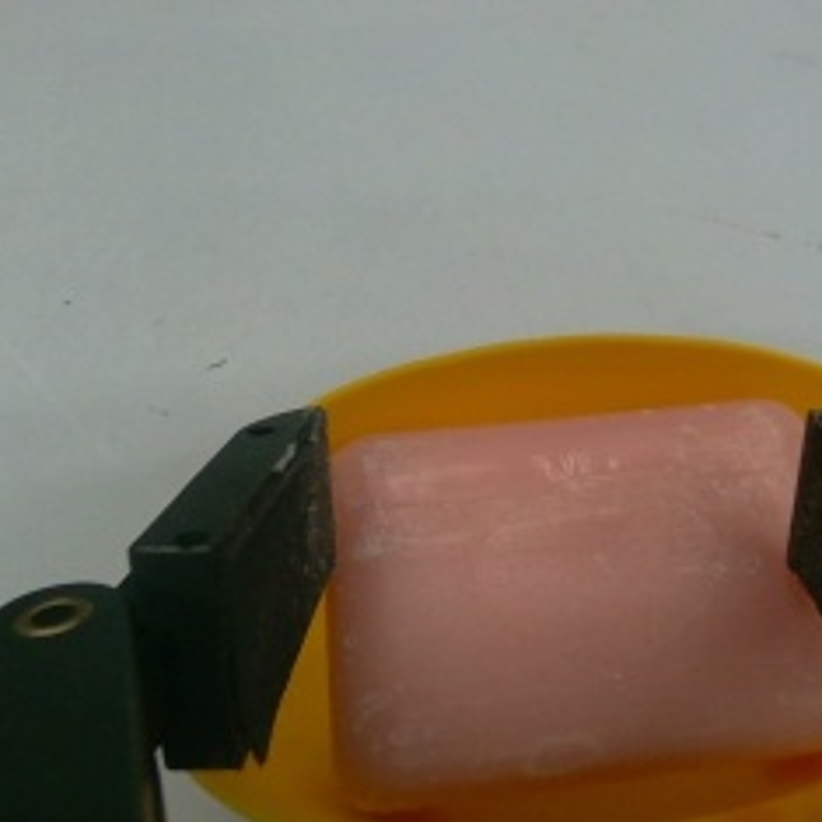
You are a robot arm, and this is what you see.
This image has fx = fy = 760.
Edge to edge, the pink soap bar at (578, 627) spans 5.5 cm.
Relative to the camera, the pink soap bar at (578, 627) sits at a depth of 8.9 cm.
